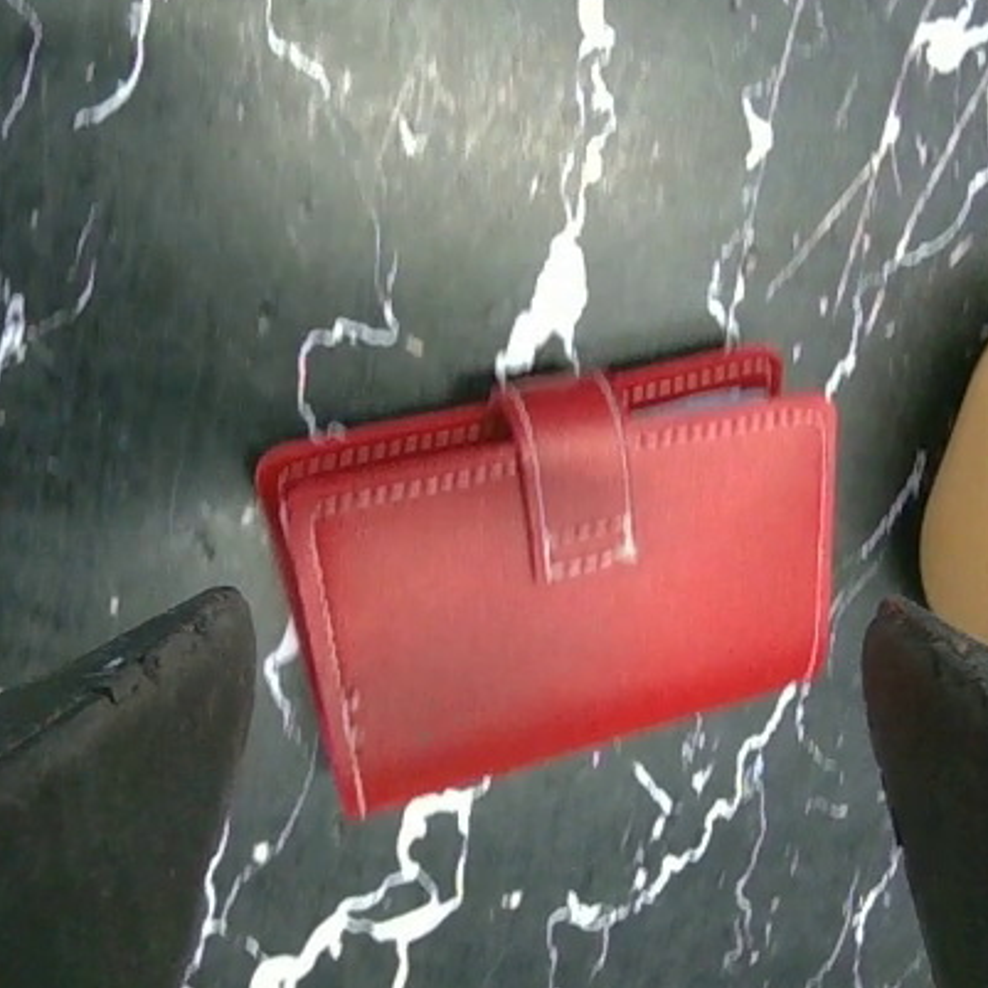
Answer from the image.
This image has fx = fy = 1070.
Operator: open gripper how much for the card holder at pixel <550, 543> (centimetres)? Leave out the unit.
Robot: 10.5
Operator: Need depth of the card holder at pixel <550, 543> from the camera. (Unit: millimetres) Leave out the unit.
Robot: 194
